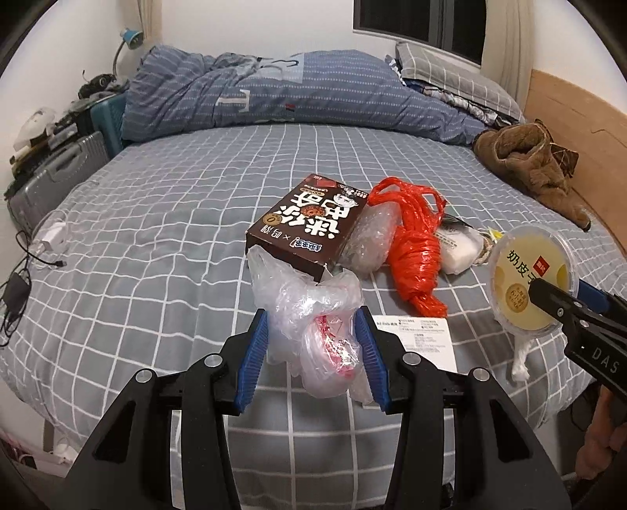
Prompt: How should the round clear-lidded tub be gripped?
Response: Gently by its sides, keeping it level

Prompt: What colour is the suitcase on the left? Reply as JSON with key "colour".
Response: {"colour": "grey"}

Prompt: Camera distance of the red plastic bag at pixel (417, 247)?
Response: 9.1 inches

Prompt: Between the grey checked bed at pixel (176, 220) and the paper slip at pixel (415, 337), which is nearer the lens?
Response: the paper slip

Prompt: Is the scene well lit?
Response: Yes, the room is brightly and fairly evenly lit.

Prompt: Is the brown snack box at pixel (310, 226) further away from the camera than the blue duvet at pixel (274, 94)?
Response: nope

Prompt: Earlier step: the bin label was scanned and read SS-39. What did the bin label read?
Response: The bin label read SS-39.

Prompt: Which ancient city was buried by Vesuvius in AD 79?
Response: Pompeii was buried when Vesuvius erupted in AD 79.

